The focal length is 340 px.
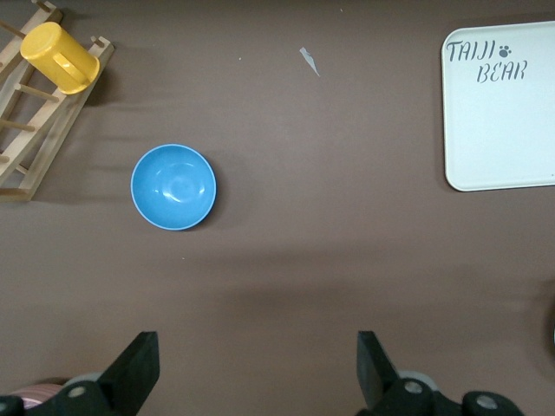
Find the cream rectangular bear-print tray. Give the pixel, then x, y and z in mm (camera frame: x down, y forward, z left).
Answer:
(504, 129), at (-137, 555, -374)

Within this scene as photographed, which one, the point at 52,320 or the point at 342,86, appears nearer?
the point at 342,86

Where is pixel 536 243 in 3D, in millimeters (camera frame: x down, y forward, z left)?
(55, 573, -441)

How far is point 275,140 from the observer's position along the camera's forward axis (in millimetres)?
564

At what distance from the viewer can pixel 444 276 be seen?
579mm

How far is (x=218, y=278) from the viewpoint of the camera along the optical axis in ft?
1.917

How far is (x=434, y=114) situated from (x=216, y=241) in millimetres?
424

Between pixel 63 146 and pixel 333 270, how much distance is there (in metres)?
0.509

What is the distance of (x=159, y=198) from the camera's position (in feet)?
1.822

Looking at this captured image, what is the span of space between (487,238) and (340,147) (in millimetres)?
299

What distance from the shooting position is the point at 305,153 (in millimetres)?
565

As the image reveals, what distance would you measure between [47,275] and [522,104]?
86.4 cm

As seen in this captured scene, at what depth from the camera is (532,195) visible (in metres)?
0.566

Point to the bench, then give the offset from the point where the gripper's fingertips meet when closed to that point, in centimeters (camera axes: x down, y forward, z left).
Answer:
(303, 276), offset (5.0, 41.8, -5.0)

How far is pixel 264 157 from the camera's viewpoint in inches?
22.29

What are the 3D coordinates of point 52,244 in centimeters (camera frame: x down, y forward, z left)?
(5.8, 58.3, 39.9)

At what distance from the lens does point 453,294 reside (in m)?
0.582

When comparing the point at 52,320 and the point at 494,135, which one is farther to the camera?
the point at 52,320
